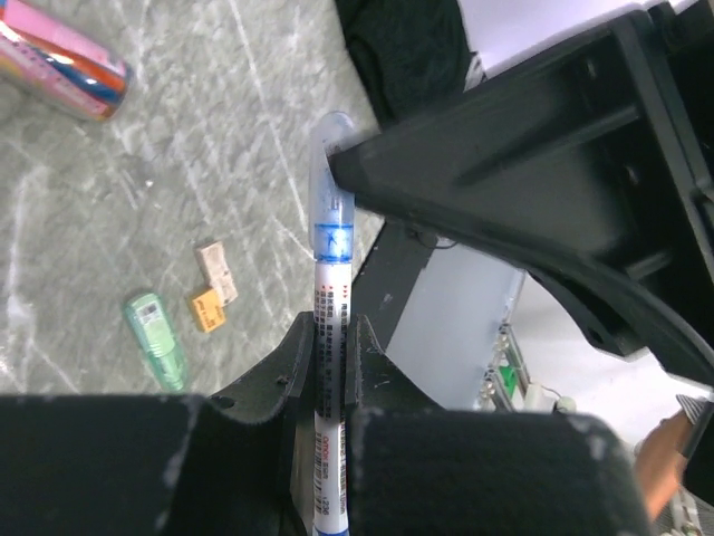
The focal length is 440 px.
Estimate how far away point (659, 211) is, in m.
0.113
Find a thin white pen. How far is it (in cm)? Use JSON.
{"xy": [331, 279], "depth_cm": 12.8}
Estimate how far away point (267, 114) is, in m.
0.416
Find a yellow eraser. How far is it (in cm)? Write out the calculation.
Location: (206, 309)
Edges: (194, 315), (220, 306)
Span in pixels = √((220 - 194)² + (315 - 306)²) = 28 px
Actual span ≈ 2.3 cm
Depth = focal length × actual span / span in pixels = 440 × 2.3 / 28 = 36.1 cm
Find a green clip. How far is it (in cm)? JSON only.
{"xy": [156, 341], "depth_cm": 33.0}
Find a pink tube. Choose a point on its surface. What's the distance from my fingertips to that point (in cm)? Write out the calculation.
Where the fingertips would meet: at (338, 322), depth ≈ 14.9 cm
Pink tube: at (61, 67), depth ≈ 24.5 cm
Forward = object depth - fingertip depth = 24.5 - 14.9 = 9.6 cm
Right of the fingertips ≈ -16.0 cm
Down from the fingertips ≈ -13.3 cm
Distance = √(forward² + right² + down²) = √(9.6² + (-16.0)² + (-13.3)²) = 22.9 cm
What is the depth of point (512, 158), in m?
0.118
